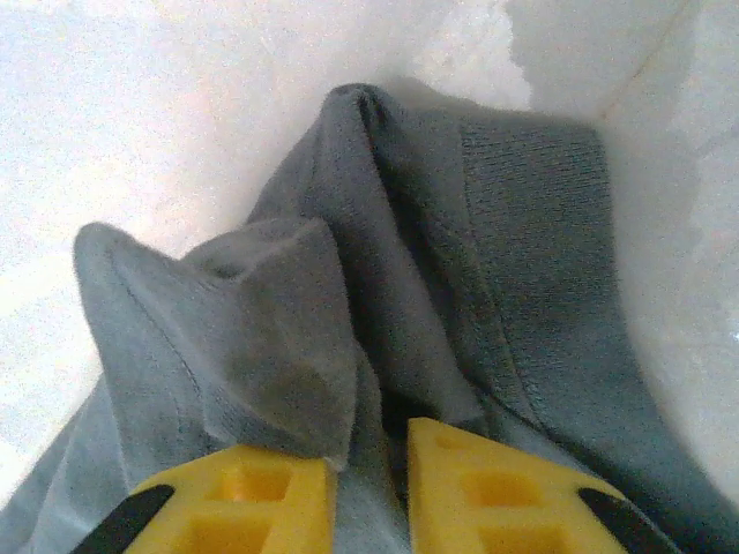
Query: Tell me if the ribbed hem at (531, 231) is farther away than the spot at pixel (82, 20). Answer in JSON.
Result: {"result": false}
Query: Which of these is closer to the viewer: the spot at pixel (229, 366) or the spot at pixel (143, 135)? Answer in JSON.
Result: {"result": "spot at pixel (229, 366)"}
Query: What is the Euclidean distance between the ribbed hem at (531, 231) and the spot at pixel (229, 366), in centimetres? Answer in JSON.
Result: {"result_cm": 6.0}
Query: I'd like to know the distance between the spot at pixel (344, 342) and the spot at pixel (19, 459). Give it in centimetres. Answer in JSON.
Result: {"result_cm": 27.8}
Query: Checking: how far is the spot at pixel (344, 342) from my camera right now, in centimetres? Answer in JSON.
Result: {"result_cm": 8.2}
